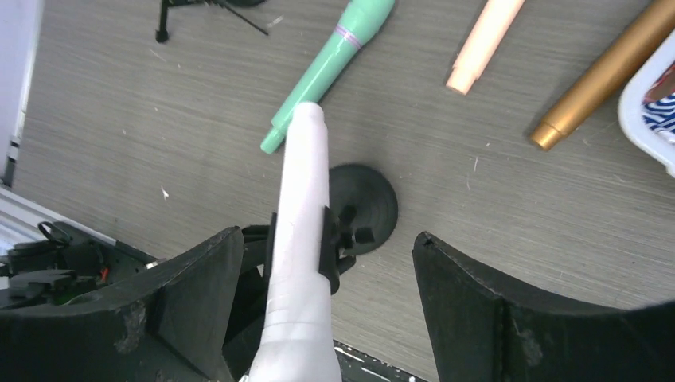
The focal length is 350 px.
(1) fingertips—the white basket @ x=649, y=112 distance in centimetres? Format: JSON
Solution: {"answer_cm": 30}
